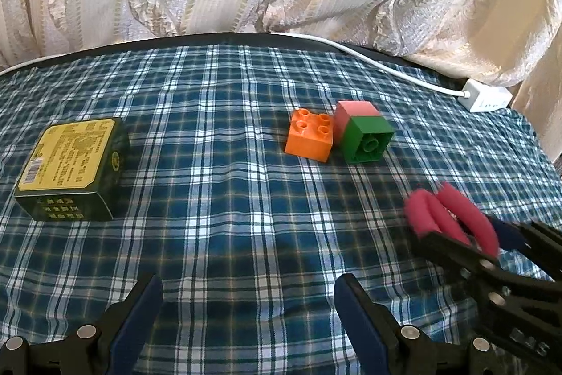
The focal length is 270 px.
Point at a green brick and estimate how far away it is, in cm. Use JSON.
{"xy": [365, 138], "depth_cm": 18.2}
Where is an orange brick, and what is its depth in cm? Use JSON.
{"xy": [311, 129], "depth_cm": 18.7}
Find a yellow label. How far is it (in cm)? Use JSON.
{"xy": [68, 152], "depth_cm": 14.4}
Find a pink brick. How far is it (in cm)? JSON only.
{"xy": [346, 109], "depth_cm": 18.7}
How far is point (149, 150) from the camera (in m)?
0.191
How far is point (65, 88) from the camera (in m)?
0.243
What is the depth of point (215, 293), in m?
0.132
